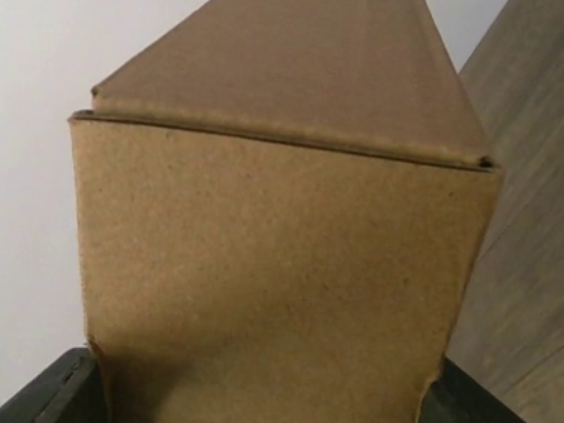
The 3D distance between pixel (417, 48) and pixel (495, 168) comes to 4.2 cm.
Comparing how far pixel (417, 48) and pixel (495, 168) are from the camera, the farther is pixel (417, 48).
From the lens, pixel (6, 15) is about 46.4 cm away.
In this image, the depth of pixel (498, 84) is roughly 40.8 cm.
